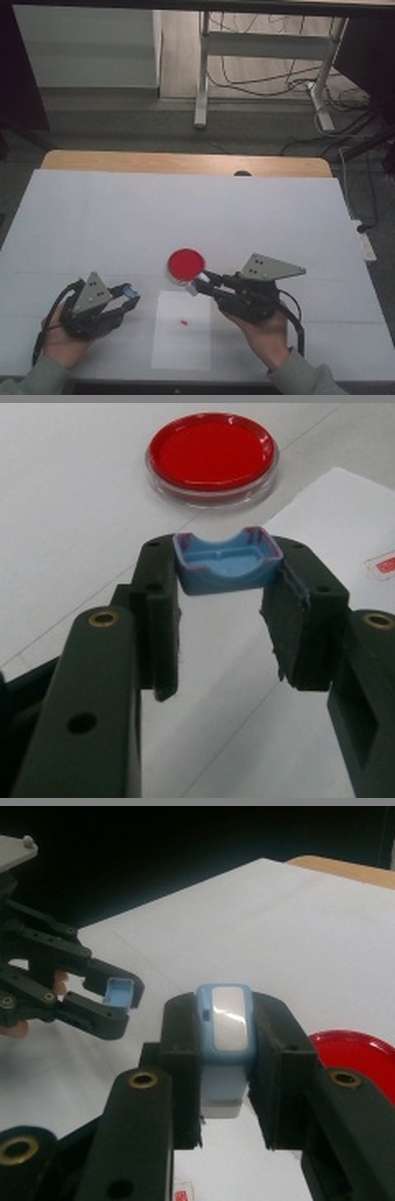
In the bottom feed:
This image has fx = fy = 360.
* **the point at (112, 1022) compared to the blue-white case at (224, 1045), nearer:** the blue-white case at (224, 1045)
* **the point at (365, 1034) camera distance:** 0.261 m
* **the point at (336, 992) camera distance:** 0.302 m
